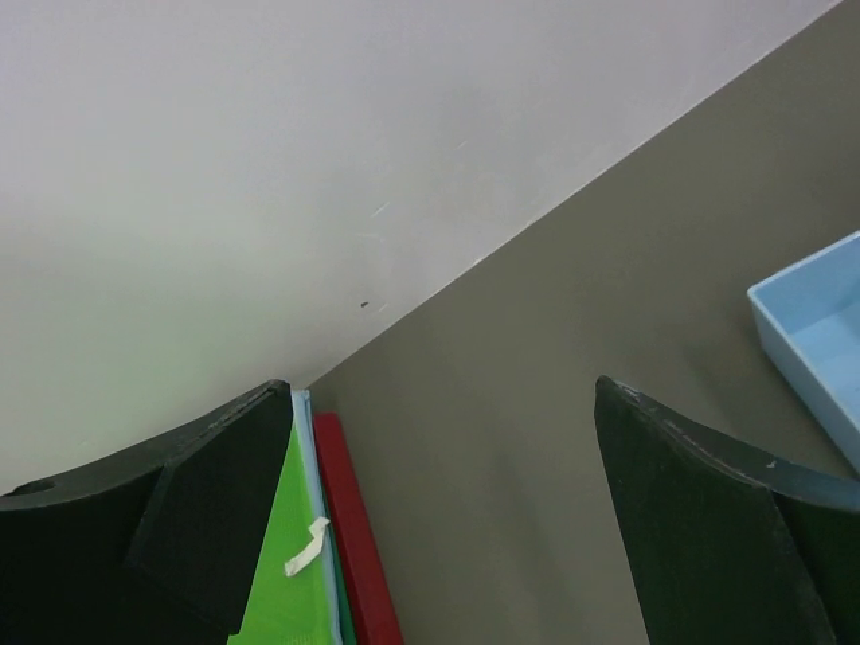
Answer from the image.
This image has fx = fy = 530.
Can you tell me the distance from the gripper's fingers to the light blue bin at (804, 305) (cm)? 22.2 centimetres.
